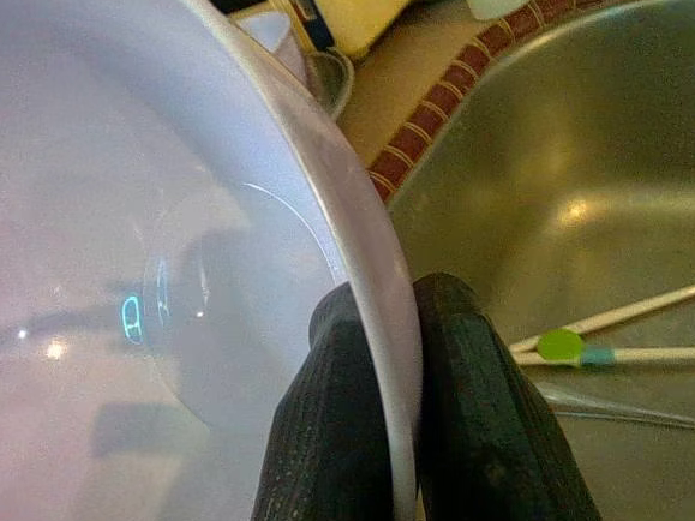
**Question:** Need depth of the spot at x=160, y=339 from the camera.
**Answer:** 13.8cm

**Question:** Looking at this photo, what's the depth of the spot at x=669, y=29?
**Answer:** 24.3cm

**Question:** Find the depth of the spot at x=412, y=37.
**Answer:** 31.3cm

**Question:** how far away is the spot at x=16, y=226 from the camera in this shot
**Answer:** 13.1cm

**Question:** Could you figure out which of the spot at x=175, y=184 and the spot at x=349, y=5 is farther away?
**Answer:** the spot at x=349, y=5

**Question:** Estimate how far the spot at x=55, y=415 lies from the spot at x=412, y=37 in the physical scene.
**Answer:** 28.6cm

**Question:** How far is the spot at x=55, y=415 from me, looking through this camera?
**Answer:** 13.9cm

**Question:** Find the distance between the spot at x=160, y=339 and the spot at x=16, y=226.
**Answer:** 4.9cm

